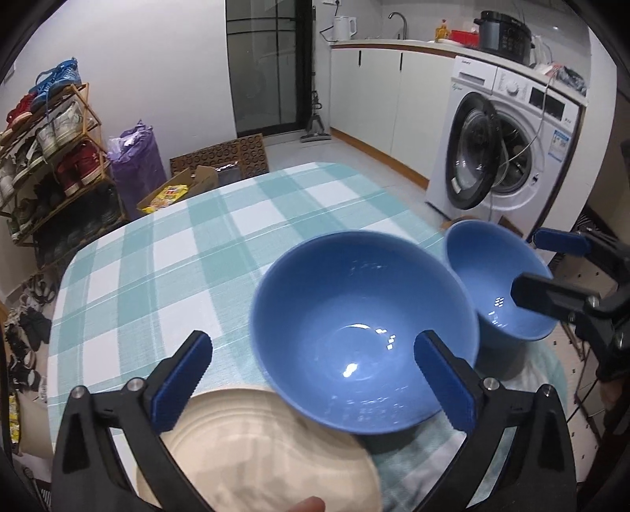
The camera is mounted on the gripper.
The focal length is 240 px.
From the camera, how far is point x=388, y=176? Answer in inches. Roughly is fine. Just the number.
57
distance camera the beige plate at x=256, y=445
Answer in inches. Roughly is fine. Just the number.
6
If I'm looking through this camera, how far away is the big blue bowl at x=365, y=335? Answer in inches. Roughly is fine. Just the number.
9
